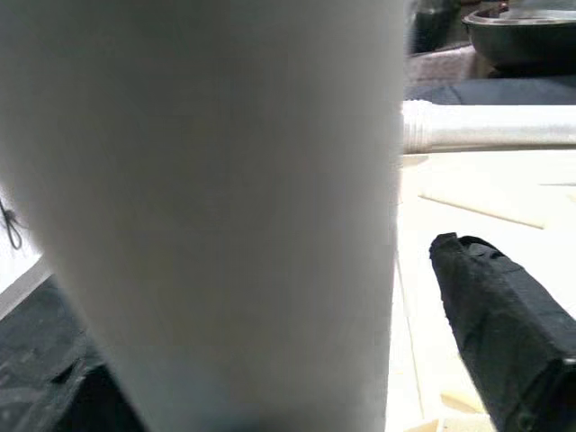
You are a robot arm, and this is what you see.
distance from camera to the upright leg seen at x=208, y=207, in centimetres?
~4.4 cm
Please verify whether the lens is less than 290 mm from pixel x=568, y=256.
yes
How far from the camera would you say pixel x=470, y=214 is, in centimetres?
~24.3 cm
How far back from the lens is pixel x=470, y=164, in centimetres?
~28.4 cm
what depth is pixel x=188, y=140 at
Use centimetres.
~4.0 cm
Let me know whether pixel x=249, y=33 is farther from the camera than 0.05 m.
no
